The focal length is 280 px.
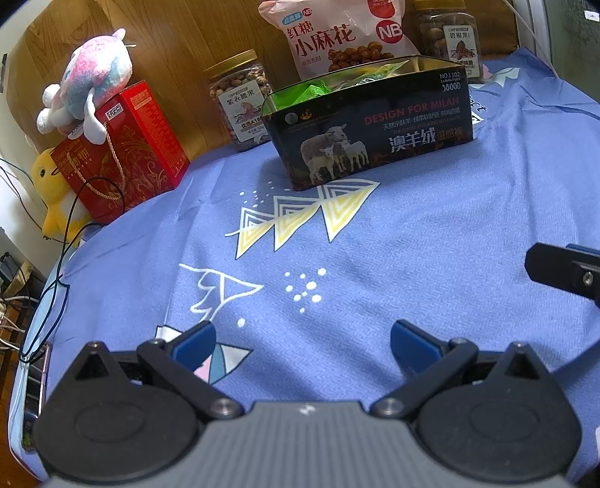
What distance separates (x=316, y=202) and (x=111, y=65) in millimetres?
395

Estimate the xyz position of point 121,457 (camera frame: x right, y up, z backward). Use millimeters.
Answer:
(-37, -40, -35)

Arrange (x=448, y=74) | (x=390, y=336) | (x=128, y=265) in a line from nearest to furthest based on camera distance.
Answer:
(x=390, y=336) → (x=448, y=74) → (x=128, y=265)

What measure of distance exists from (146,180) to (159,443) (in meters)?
0.468

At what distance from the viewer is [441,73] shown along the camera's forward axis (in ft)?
0.625

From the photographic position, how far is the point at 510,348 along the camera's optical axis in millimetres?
74

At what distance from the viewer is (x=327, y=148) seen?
24.1cm

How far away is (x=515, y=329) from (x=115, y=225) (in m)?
0.521

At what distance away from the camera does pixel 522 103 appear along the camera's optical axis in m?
0.240

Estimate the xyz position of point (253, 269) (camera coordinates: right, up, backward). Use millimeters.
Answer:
(-43, -10, -220)

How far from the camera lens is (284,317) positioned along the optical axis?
0.178 meters

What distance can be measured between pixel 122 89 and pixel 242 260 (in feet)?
1.147

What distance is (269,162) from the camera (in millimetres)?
338

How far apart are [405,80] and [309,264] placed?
0.180 metres

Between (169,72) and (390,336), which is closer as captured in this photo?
(390,336)

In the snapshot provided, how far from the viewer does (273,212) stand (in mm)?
264

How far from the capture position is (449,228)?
181mm

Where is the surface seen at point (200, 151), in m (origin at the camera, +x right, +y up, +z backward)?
(-0.212, 0.210, -0.497)

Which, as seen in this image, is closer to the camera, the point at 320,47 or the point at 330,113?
the point at 330,113

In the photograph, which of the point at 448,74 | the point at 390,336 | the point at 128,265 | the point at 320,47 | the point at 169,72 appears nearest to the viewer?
the point at 390,336

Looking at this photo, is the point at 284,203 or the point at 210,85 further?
the point at 210,85

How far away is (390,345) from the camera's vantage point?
0.144 metres

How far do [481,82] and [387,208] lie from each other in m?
0.379
